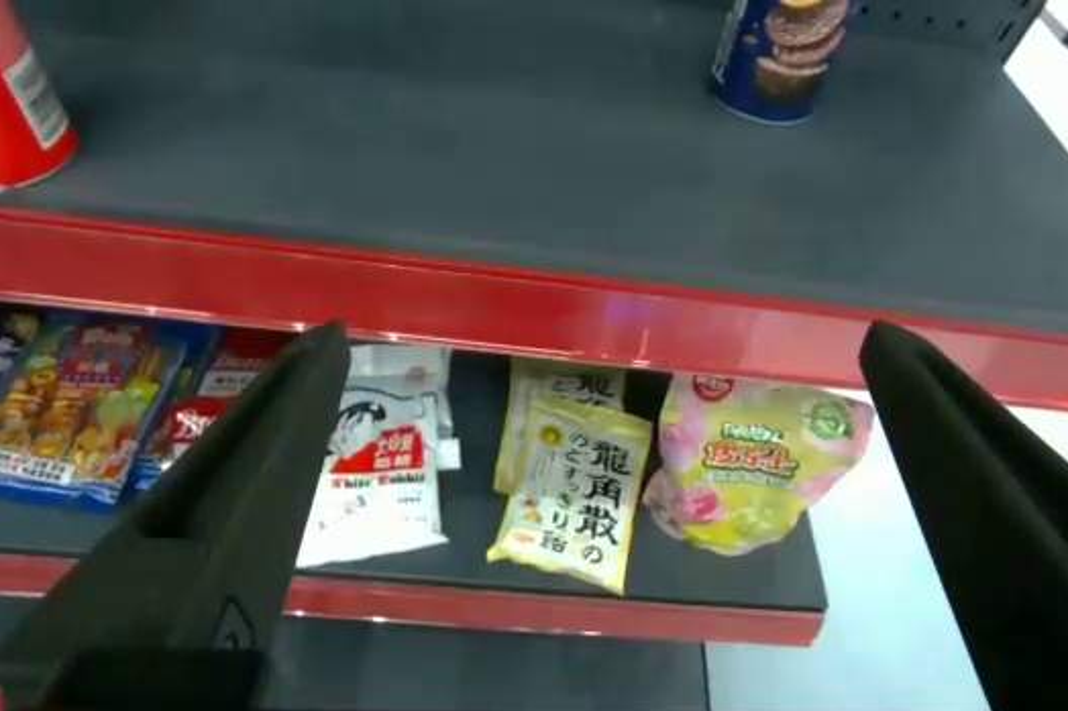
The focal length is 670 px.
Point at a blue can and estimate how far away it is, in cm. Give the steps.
Position in the image: (777, 51)
Edge pixels: (721, 35), (828, 68)
Apparent size = √((828 − 721)² + (68 − 35)²) = 112 px
Real size ≈ 6.2 cm
Distance = focal length × real size ÷ apparent size = 670 × 6.2 ÷ 112 = 37.1 cm
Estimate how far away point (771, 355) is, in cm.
31.1
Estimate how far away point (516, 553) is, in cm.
63.9
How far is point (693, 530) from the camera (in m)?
0.669
